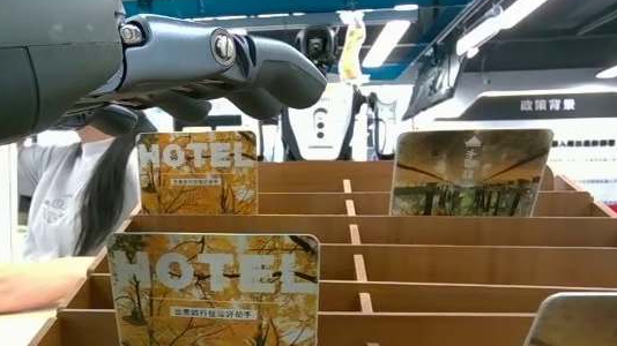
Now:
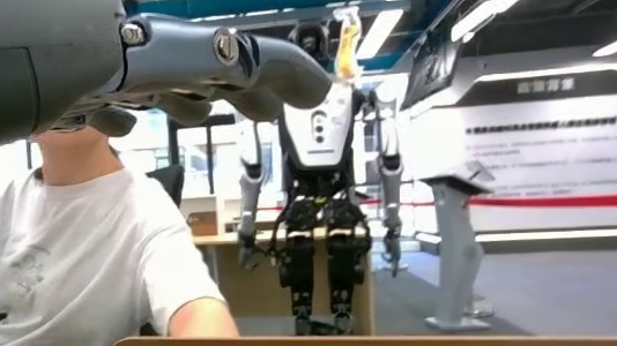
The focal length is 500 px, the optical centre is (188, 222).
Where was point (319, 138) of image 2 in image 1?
[320, 134]
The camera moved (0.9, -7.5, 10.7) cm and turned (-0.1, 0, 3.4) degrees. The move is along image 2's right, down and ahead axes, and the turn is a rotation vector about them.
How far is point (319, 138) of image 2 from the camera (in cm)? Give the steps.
Match in image 1: (320, 134)
Lens distortion: small
With the camera's turn undone = (320, 134) rotated by (0.1, 0, -3.4) degrees = (315, 125)
Parallax in y = 125 - 138 = -13 px
Pixels from centre = 125 - 222 = -97 px
Depth = (focal length · move down - pixels from centre · move ahead) / parallax = (500 · (-7.5) - (-97) · 10.7) / (-13) = (-3750 - (-1037.9)) / (-13) = -2712.1 / (-13) = 208.6 cm
